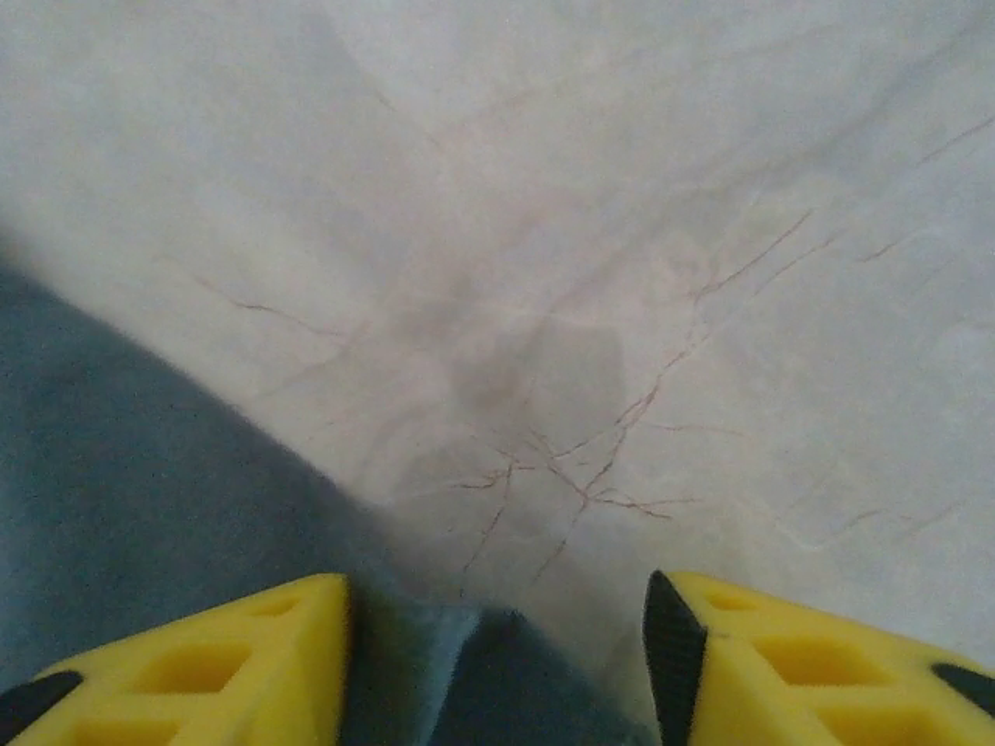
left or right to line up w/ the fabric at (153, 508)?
left
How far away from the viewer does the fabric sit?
~9.6 centimetres
